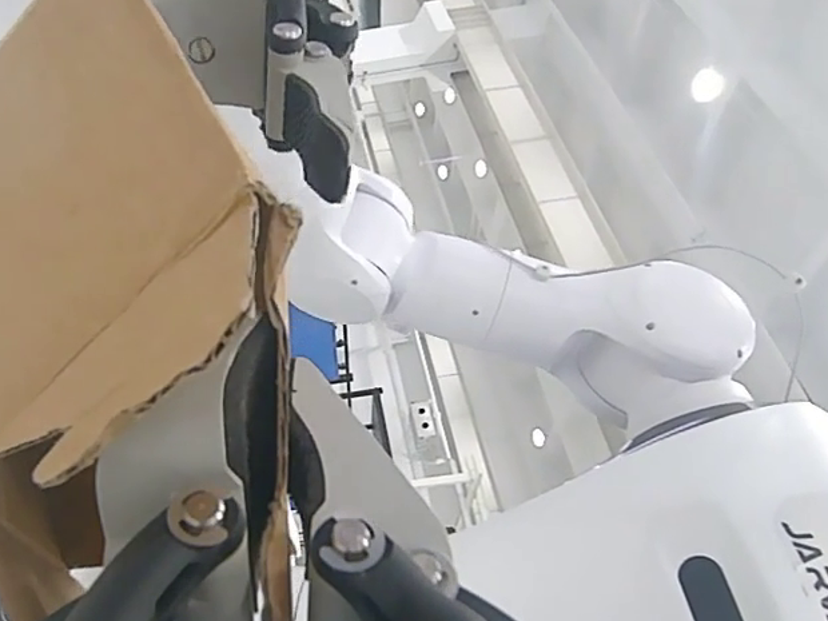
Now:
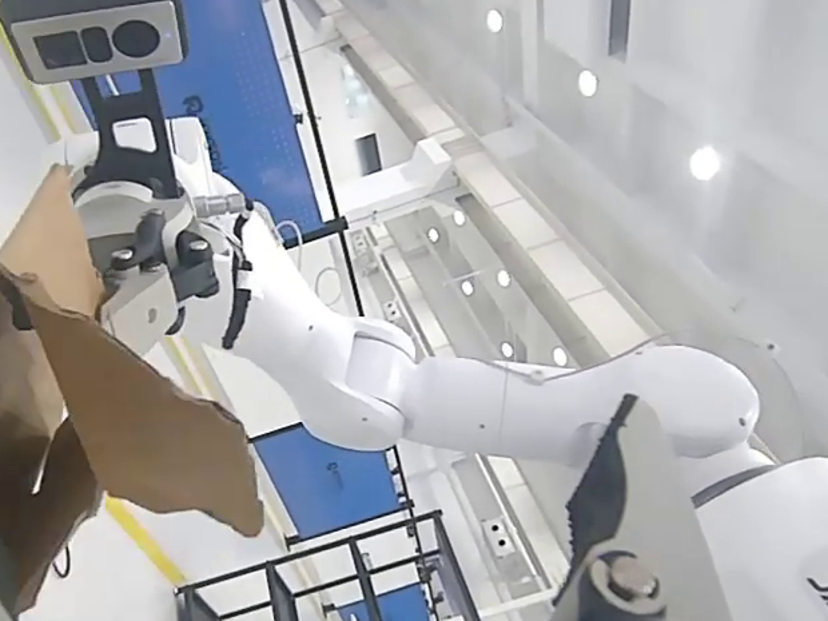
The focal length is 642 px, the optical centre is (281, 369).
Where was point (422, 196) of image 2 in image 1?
[417, 65]
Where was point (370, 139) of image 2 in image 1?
out of view
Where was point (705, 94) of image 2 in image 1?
[727, 11]
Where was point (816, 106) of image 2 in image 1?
out of view
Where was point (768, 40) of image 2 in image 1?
out of view
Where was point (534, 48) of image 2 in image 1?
out of view
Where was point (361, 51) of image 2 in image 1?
out of view
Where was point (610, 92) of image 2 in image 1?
out of view
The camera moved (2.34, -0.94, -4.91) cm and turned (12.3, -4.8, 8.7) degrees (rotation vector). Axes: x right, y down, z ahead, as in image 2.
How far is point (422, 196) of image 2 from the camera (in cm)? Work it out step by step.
In image 1: (417, 65)
Lens distortion: small
Without the rotation = (417, 65) rotated by (-12.3, 4.8, -8.7) degrees = (426, 197)
Shift in x = 426 − 422 = 4 px, too small to triangulate
Estimated depth ≈ 681.5 cm
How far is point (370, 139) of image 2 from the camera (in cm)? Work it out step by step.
In image 1: out of view, so can't triangulate
Estimated depth ≈ 685.4 cm
